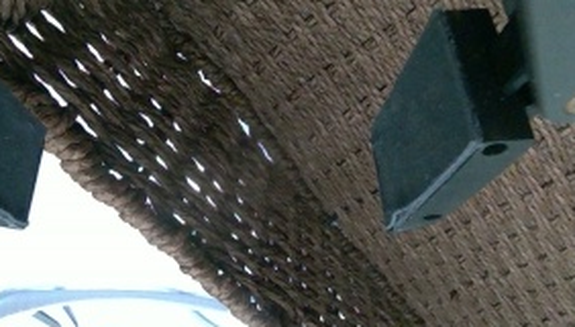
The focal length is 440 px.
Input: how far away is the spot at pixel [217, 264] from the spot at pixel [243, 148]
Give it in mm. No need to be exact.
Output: 81 mm
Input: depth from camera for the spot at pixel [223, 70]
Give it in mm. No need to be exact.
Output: 228 mm
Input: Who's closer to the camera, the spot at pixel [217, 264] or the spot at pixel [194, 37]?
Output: The spot at pixel [217, 264]
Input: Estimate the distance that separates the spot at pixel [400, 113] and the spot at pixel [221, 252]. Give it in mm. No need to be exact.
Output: 91 mm
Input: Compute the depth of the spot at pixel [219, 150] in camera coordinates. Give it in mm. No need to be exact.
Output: 197 mm
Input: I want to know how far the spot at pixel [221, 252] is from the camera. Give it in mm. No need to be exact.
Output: 159 mm
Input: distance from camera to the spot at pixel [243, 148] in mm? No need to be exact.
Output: 222 mm
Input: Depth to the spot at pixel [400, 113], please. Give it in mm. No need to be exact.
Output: 93 mm
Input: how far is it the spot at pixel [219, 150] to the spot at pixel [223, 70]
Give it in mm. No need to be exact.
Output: 52 mm
